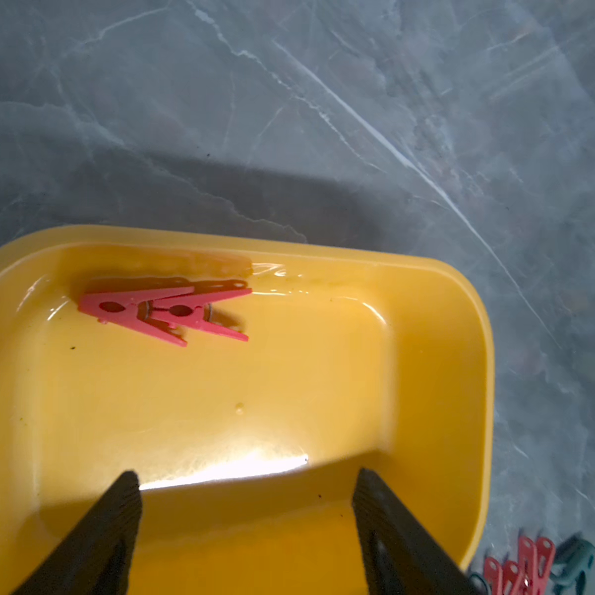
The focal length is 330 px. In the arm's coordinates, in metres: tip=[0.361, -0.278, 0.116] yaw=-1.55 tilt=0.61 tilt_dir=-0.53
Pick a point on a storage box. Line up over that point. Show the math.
Storage box: at (185, 402)
Where the gripper would land: (193, 402)
Gap right in the picture ≈ -0.005 m
Gap up in the picture ≈ 0.000 m
Picture right, in the arm's axes = (cos(yaw), sin(yaw)) = (cos(-1.55), sin(-1.55)) = (0.021, -1.000)
Picture up, in the arm's axes = (-sin(yaw), cos(yaw)) = (1.000, 0.021)
Move = gap right × picture right + gap up × picture up = -0.005 × (0.021, -1.000) + 0.000 × (1.000, 0.021) = (0.000, 0.005) m
New position = tip + move = (0.361, -0.278) + (0.000, 0.005) = (0.361, -0.273) m
Length of the move = √(0.000² + 0.005²) = 0.005 m
Lined up before moving (within 0.02 m)? 0.005 < 0.02, so yes
